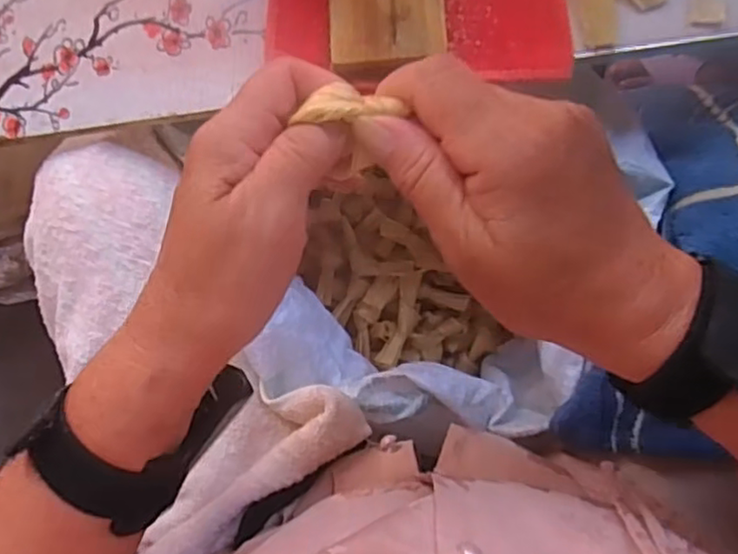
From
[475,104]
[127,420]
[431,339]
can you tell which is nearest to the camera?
[475,104]

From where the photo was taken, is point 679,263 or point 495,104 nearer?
point 495,104

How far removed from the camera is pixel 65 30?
14.14 inches

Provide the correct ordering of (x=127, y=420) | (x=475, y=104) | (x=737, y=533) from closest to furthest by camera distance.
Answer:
1. (x=475, y=104)
2. (x=127, y=420)
3. (x=737, y=533)

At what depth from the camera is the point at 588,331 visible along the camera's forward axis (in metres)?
0.23

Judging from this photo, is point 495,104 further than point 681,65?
No

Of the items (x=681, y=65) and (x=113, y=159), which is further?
(x=681, y=65)

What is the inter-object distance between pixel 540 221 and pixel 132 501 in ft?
0.61

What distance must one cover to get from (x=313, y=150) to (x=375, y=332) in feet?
1.05

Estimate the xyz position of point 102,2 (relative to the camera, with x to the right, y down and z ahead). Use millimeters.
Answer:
(-159, -164, 356)

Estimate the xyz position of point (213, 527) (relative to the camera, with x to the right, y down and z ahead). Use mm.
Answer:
(-89, 140, 369)

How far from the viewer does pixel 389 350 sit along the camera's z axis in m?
0.52

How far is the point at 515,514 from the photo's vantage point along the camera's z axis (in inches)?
10.86

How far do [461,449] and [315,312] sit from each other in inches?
5.24

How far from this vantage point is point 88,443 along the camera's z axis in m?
0.23

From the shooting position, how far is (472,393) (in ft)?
1.37

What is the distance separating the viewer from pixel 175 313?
8.60 inches

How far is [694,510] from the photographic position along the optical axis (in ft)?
1.19

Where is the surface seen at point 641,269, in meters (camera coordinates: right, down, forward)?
(0.091, -0.004, 0.225)

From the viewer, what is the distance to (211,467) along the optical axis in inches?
14.87

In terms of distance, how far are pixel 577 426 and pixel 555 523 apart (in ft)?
0.40

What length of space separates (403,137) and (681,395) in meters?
0.13

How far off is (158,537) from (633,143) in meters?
0.36
